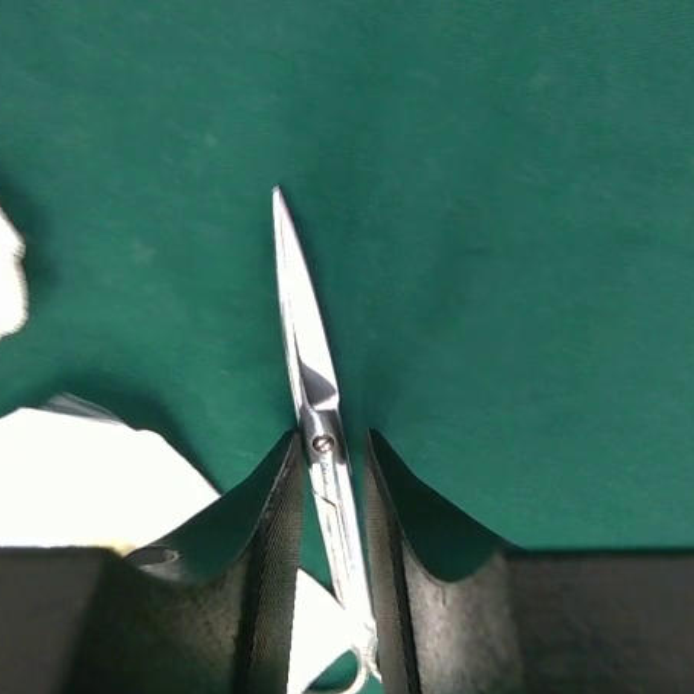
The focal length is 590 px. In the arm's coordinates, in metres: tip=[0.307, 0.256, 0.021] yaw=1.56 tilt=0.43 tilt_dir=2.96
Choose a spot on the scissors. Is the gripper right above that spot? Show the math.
Scissors: at (304, 336)
Spot straight below the gripper: (332, 443)
Gap right in the picture: about -0.006 m
Gap up in the picture: about 0.031 m
Picture right, in the arm's axes = (cos(yaw), sin(yaw)) = (cos(1.56), sin(1.56)) = (0.011, 1.000)
Picture up, in the arm's axes = (-sin(yaw), cos(yaw)) = (-1.000, 0.011)
Move = gap right * picture right + gap up * picture up = -0.006 * (0.011, 1.000) + 0.031 * (-1.000, 0.011) = (-0.031, -0.006) m
New position = tip + move = (0.307, 0.256) + (-0.031, -0.006) = (0.276, 0.250) m
Distance to move = sqrt((-0.031)^2 + (-0.006)^2) = 0.032 m
Lined up (within 0.02 m)? 0.032 >= 0.02, so no
